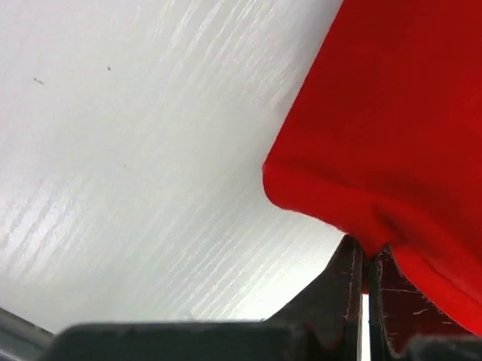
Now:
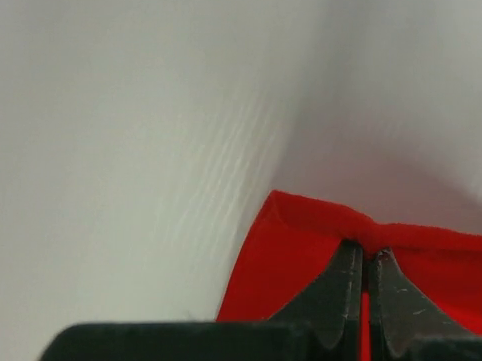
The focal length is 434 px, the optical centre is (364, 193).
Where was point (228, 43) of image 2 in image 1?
out of view
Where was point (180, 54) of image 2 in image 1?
out of view
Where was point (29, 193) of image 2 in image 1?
out of view
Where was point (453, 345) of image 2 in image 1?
on the gripper
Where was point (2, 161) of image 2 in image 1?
out of view
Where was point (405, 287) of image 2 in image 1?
on the gripper
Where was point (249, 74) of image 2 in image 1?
out of view
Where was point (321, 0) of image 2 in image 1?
out of view
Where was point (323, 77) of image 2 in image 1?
out of view
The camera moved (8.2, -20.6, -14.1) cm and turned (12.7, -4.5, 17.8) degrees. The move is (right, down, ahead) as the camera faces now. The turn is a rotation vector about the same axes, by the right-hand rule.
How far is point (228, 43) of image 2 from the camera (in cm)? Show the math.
Same point in image 1: out of view, so can't triangulate
Estimated depth ≈ 21.9 cm
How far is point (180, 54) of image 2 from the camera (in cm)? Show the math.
Same point in image 1: out of view, so can't triangulate
Estimated depth ≈ 22.0 cm
